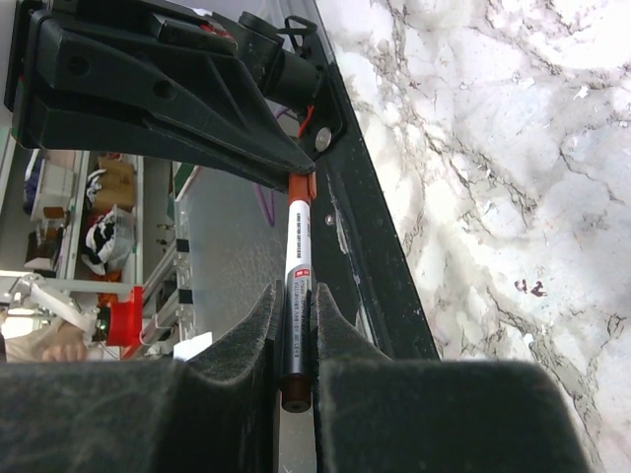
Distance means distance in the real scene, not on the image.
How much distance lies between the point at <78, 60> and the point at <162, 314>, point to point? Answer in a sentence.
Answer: As the crow flies, the point at <78, 60> to the point at <162, 314> is 76.5 centimetres.
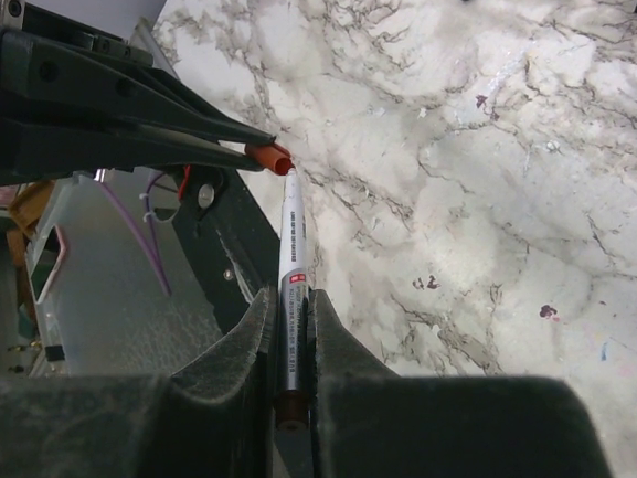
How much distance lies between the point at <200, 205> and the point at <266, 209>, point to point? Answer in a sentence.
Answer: As the crow flies, the point at <200, 205> to the point at <266, 209> is 11.4 centimetres.
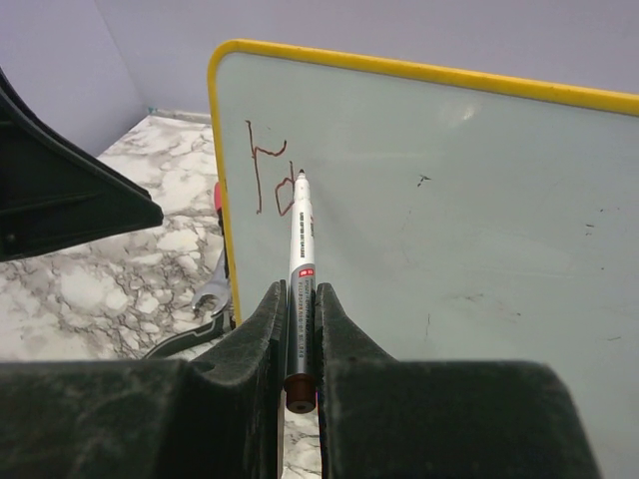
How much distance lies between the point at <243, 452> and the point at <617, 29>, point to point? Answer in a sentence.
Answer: As the crow flies, the point at <243, 452> to the point at <617, 29> is 53.1 centimetres.
